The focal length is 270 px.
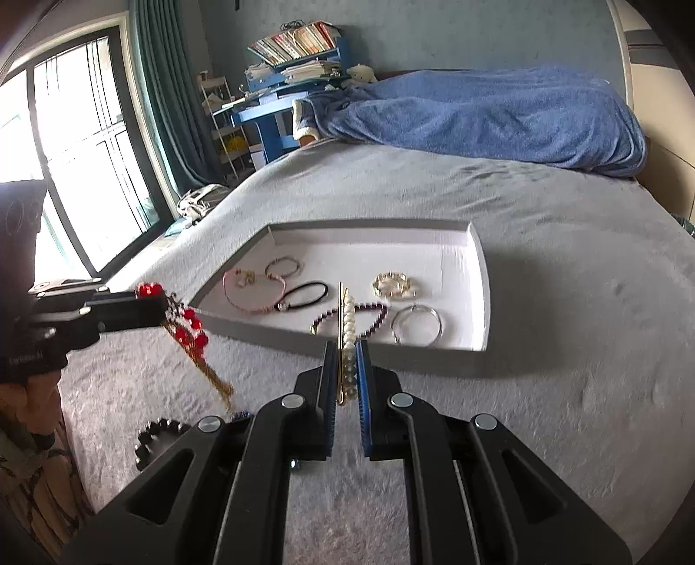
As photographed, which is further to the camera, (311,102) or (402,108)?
(311,102)

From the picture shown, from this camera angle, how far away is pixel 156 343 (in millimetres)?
274

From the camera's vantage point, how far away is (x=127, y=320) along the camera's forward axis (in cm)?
10.9

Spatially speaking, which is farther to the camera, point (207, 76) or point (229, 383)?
point (207, 76)

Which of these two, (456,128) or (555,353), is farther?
(456,128)

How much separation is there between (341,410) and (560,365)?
19.0 centimetres

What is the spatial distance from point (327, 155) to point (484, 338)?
834mm

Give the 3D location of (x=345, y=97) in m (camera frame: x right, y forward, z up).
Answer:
(0.006, 1.039, 0.888)

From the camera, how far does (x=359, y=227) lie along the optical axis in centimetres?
34.8

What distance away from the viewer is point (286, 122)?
5.905ft

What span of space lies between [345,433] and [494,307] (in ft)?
0.59

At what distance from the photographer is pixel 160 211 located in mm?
1709

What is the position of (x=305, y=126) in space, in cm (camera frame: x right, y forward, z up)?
(-15.5, 93.2, 63.8)

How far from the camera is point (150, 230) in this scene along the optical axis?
167.1 centimetres

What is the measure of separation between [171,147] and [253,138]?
0.71m

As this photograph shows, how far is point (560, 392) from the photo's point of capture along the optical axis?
0.485ft

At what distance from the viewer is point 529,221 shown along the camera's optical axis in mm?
349

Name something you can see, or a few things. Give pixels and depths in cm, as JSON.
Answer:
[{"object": "tray", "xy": [479, 277], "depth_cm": 22.9}, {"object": "bed", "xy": [564, 261], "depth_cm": 26.1}, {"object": "pearl hairpin", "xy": [347, 330], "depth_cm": 13.3}]
